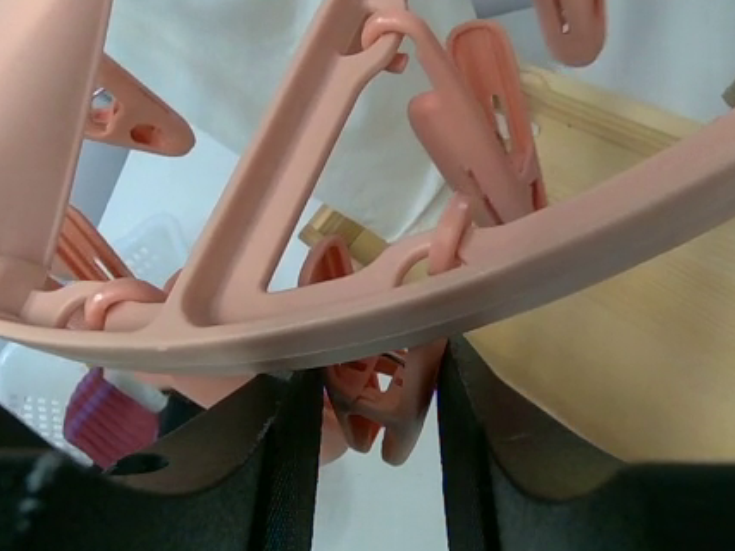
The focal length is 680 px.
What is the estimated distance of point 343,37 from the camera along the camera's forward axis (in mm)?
122

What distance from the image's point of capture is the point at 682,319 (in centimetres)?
45.5

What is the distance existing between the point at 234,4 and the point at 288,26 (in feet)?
0.135

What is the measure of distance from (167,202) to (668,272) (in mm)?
608

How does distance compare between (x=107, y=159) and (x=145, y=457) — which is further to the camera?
(x=107, y=159)

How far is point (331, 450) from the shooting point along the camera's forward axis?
143 millimetres

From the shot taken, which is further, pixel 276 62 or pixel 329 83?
pixel 276 62

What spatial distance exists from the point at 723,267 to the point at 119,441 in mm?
558

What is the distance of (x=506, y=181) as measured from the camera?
0.415 feet

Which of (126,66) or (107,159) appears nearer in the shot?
(126,66)

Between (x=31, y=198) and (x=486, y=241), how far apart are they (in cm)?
9.0

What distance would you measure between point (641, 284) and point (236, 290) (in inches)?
16.98

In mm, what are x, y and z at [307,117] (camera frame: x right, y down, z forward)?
(-10, -28, 119)

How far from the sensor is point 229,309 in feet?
0.349

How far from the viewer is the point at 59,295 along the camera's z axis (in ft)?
0.413

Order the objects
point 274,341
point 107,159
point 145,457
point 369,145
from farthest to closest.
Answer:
point 107,159
point 369,145
point 274,341
point 145,457

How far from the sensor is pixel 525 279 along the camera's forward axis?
9.3 cm

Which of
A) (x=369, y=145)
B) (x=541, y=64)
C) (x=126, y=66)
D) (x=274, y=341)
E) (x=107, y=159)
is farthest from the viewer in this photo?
(x=107, y=159)

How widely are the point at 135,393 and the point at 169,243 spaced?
162 mm

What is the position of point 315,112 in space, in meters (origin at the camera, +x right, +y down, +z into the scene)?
(-0.009, -0.029, 0.119)

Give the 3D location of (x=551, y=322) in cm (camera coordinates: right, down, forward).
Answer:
(13.8, 3.5, 50.4)

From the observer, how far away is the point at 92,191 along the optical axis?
96.0 cm

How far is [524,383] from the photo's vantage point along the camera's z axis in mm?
493
